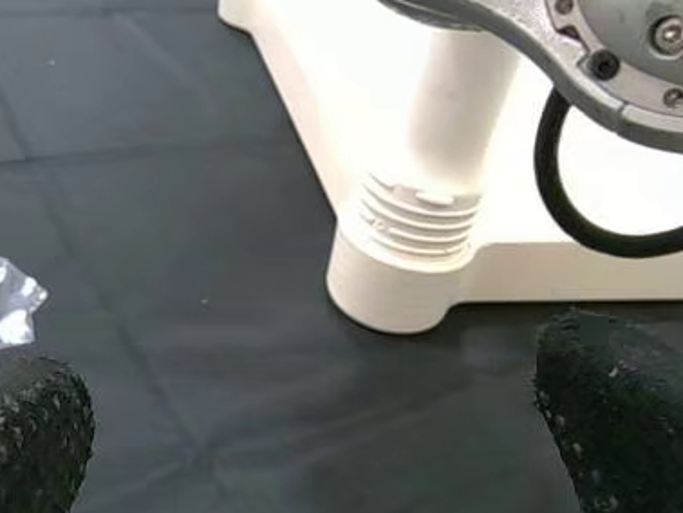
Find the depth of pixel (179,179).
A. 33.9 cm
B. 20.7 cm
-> A
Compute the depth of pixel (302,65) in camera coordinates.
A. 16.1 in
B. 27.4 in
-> A
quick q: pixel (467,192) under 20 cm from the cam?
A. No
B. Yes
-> A
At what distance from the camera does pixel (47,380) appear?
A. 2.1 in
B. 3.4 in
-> B
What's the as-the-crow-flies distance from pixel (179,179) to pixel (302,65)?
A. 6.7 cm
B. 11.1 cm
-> B
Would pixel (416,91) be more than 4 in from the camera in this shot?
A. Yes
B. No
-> A
